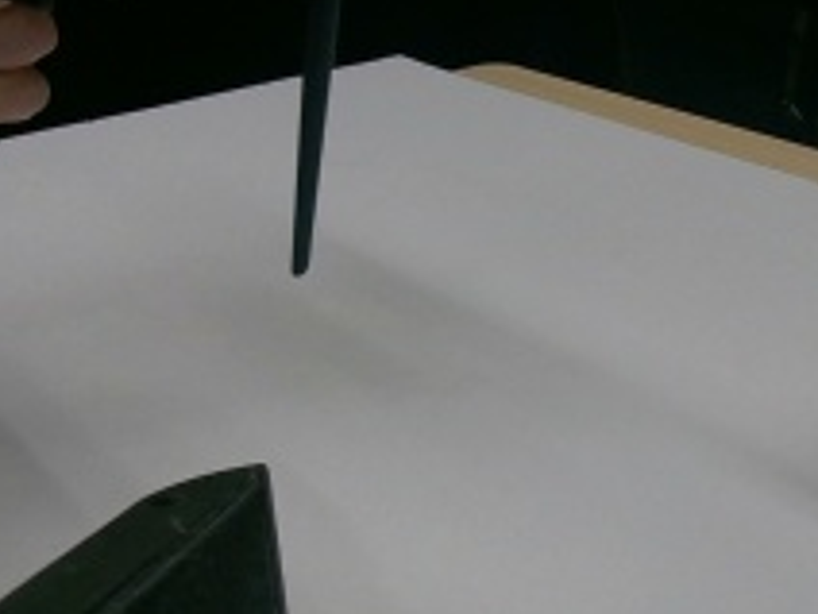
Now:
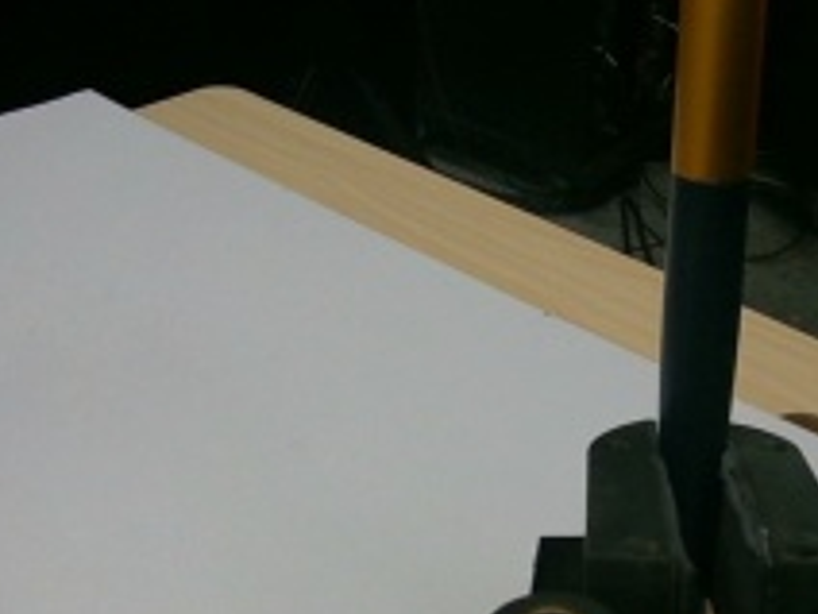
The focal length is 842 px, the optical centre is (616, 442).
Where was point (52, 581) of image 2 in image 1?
[435, 319]
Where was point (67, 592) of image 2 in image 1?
[449, 326]
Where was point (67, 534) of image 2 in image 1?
[441, 295]
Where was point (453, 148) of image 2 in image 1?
hidden
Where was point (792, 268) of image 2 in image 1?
out of view
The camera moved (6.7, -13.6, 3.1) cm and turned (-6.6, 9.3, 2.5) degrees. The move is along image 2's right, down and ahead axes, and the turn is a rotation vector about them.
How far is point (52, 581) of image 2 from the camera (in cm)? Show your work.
Match in image 1: (435, 319)
Lens distortion: small
With the camera's turn undone = (435, 319) rotated by (6.6, -9.3, -2.5) degrees = (271, 220)
Parallax in y = 220 - 581 = -361 px
Pixels from centre = 220 - 442 = -222 px
Depth = (focal length × move down - pixels from centre × move ahead) / parallax = (842 × (-13.6) - (-222) × 3.1) / (-361) = (-11451.2 - (-688.2)) / (-361) = -10763 / (-361) = 29.8 cm
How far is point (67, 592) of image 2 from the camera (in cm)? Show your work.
Match in image 1: (449, 326)
Lens distortion: small
With the camera's turn undone = (449, 326) rotated by (6.6, -9.3, -2.5) degrees = (287, 228)
Parallax in y = 228 - 592 = -364 px
Pixels from centre = 228 - 442 = -214 px
Depth = (focal length × move down - pixels from centre × move ahead) / parallax = (842 × (-13.6) - (-214) × 3.1) / (-364) = (-11451.2 - (-663.4)) / (-364) = -10787.8 / (-364) = 29.6 cm
